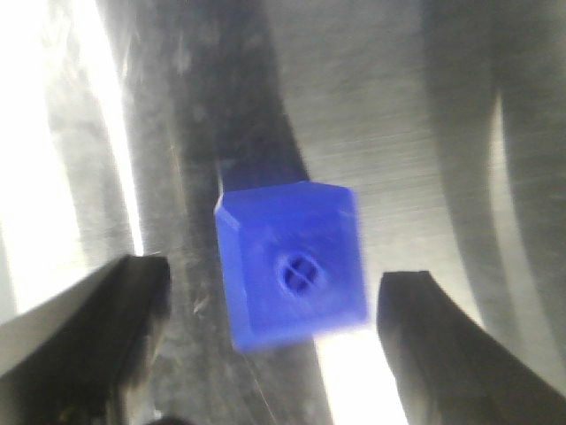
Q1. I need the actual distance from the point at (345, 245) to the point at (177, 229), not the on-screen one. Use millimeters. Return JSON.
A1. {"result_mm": 89}

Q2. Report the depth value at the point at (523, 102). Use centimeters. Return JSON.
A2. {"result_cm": 20.7}

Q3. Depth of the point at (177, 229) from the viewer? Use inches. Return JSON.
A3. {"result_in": 7.4}

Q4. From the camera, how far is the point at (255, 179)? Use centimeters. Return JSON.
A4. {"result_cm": 19.2}

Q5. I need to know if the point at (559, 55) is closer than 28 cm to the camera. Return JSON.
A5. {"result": true}

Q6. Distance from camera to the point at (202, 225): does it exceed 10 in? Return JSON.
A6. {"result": false}

